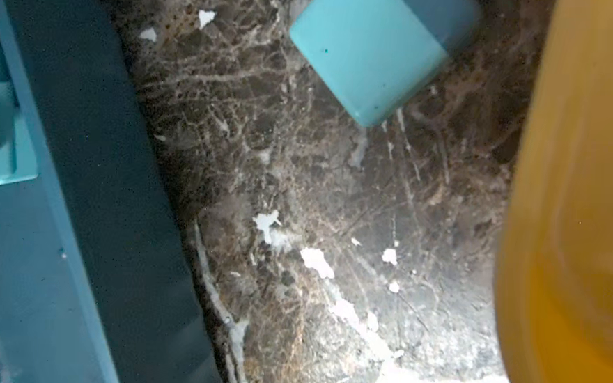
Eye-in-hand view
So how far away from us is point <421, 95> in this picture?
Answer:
Maybe 15.9 cm.
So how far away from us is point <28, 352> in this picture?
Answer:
Maybe 24.3 cm.
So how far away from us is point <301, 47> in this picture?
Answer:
Maybe 14.6 cm.
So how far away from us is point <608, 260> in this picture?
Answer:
Maybe 14.7 cm.
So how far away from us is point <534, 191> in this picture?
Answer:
Maybe 9.2 cm.
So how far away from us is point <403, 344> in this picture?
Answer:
Maybe 17.6 cm.
